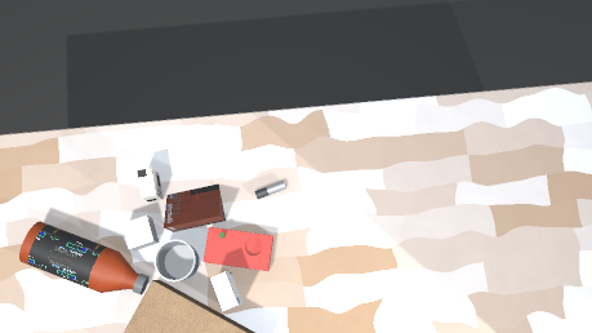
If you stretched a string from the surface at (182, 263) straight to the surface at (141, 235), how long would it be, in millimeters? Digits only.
84
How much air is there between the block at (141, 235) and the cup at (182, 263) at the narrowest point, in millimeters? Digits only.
16
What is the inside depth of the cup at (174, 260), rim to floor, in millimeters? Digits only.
61
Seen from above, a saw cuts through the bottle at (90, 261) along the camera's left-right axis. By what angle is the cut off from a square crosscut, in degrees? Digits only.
68
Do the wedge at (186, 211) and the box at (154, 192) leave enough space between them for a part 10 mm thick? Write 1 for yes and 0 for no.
0
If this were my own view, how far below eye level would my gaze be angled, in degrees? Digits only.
81
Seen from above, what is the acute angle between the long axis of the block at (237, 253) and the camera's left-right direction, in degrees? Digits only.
8
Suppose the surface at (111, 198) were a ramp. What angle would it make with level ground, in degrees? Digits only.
0
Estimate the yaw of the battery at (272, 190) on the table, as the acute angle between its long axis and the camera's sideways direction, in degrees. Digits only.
21
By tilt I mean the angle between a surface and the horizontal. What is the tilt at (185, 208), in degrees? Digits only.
55
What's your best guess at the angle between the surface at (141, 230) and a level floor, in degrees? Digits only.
0
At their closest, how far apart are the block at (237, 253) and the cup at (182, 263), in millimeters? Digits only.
8
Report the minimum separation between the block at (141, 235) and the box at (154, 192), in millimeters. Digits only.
25
